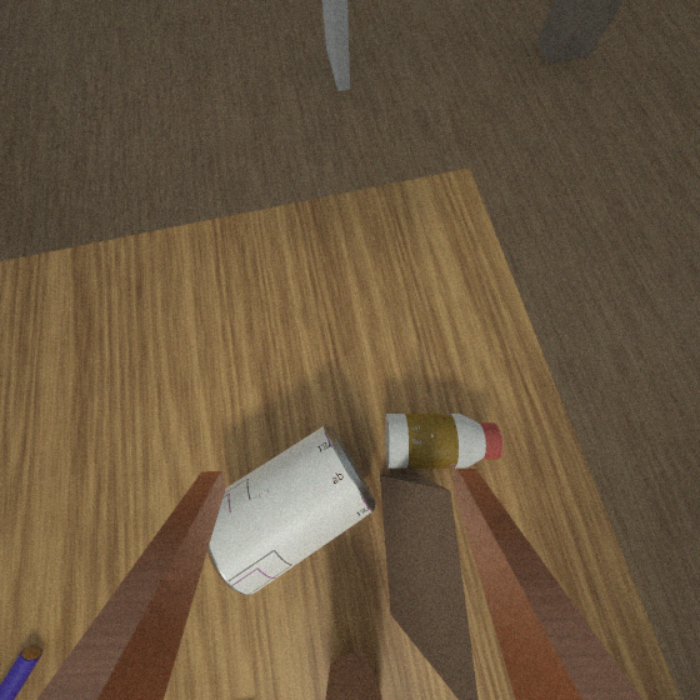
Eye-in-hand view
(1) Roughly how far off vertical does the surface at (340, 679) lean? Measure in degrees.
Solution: About 0°
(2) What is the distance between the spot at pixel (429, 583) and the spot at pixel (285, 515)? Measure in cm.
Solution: About 10.0 cm
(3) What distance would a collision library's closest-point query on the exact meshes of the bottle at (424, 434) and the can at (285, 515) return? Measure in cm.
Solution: About 2.2 cm
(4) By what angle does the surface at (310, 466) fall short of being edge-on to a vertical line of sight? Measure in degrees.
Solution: About 66°
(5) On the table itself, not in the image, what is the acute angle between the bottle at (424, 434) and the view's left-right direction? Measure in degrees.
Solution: About 0°
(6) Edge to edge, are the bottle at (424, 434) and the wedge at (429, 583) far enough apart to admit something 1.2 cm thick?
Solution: No
